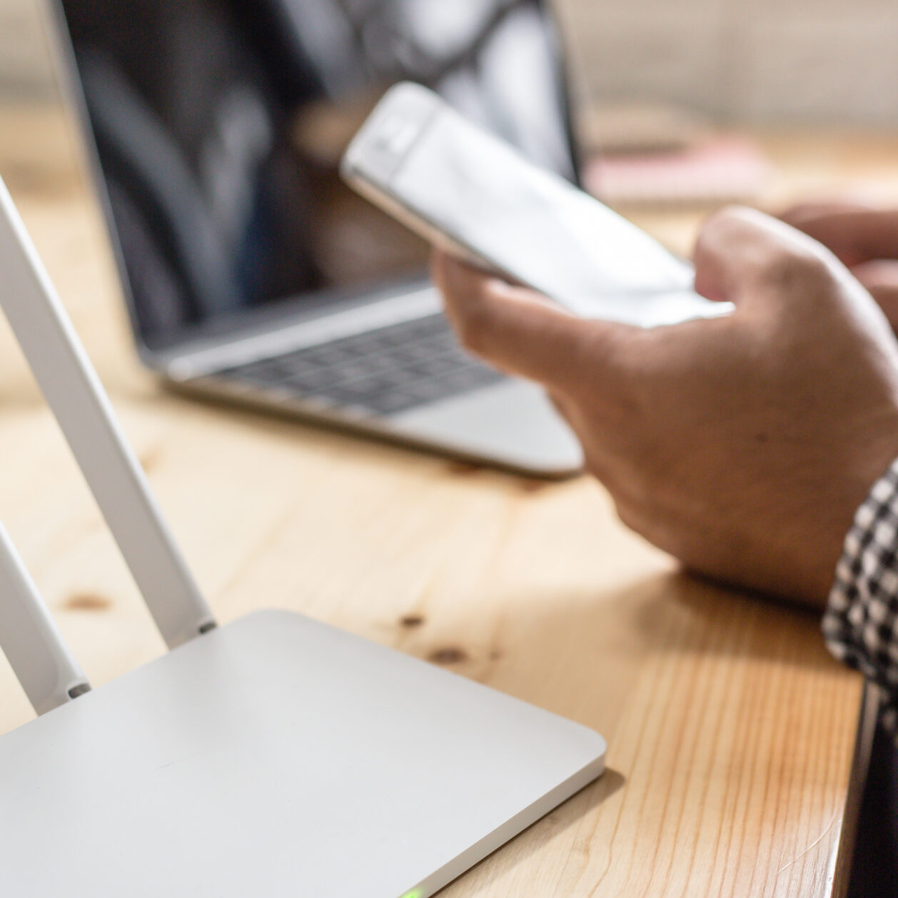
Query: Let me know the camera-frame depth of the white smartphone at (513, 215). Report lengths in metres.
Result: ~0.698m
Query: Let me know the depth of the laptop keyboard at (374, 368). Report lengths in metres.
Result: ~0.814m
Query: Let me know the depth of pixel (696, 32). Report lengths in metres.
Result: ~1.317m
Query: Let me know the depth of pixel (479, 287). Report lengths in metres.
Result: ~0.682m
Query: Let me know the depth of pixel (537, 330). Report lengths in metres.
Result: ~0.669m
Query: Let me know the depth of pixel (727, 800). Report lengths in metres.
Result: ~0.550m
